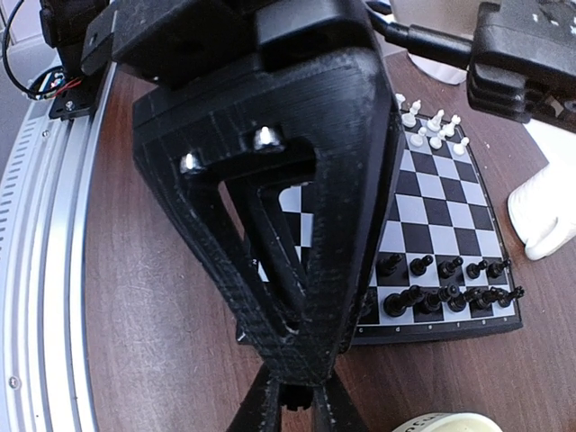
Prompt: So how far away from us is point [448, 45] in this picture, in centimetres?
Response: 6.4 centimetres

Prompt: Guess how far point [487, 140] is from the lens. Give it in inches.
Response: 15.8 inches

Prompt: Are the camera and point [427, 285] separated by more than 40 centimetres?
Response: Nope

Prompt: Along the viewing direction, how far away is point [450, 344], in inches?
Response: 9.3 inches

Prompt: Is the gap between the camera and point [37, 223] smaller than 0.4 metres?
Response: Yep

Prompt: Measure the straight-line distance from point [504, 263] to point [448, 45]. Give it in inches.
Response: 10.5 inches

